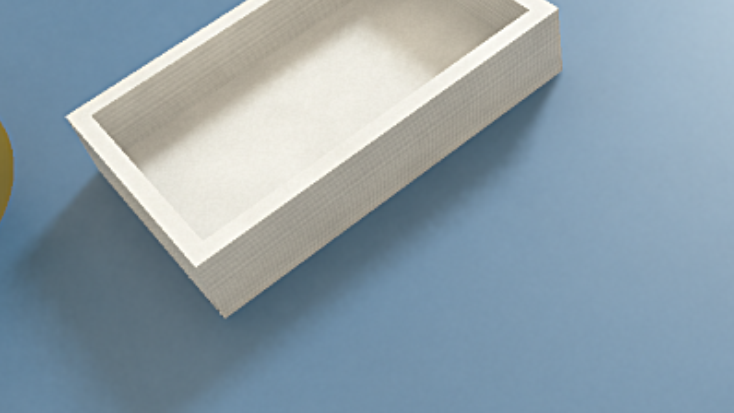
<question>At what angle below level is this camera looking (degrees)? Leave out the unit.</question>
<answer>50</answer>
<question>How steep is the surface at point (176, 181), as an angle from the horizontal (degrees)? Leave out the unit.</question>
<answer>0</answer>
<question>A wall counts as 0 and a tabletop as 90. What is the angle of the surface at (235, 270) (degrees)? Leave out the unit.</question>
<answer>0</answer>
